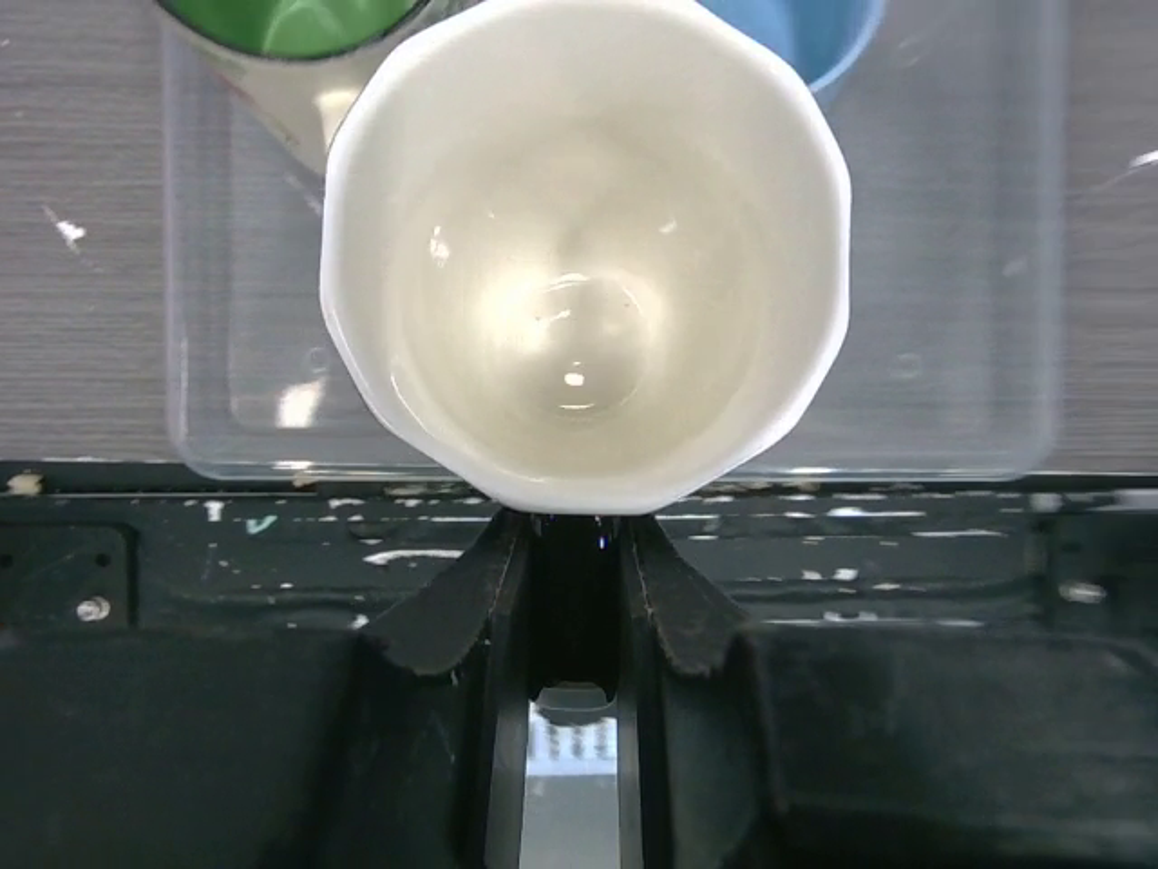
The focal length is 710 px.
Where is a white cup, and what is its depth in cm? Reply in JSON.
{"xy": [585, 230], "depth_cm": 13.5}
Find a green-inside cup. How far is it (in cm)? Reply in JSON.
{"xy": [263, 28], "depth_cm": 29.0}
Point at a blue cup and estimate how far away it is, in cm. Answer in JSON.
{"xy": [822, 37], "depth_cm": 26.3}
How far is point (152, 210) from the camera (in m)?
0.305
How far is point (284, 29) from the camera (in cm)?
29.1
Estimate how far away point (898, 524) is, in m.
0.328
